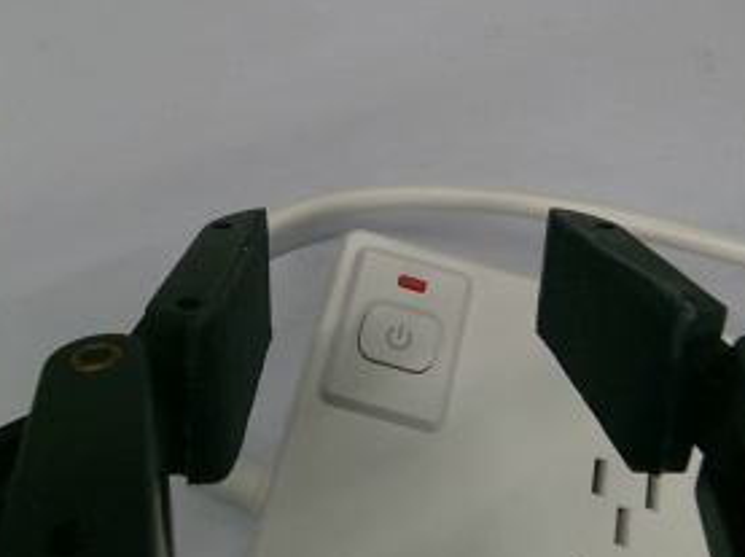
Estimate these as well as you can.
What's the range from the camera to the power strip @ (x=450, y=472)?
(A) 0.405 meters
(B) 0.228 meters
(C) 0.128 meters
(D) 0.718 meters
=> (C) 0.128 meters
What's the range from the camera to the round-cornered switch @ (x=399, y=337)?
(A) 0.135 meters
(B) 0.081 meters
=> (A) 0.135 meters
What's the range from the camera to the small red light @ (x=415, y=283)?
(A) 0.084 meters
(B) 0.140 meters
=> (B) 0.140 meters
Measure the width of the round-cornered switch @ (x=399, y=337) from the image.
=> 0.018 meters
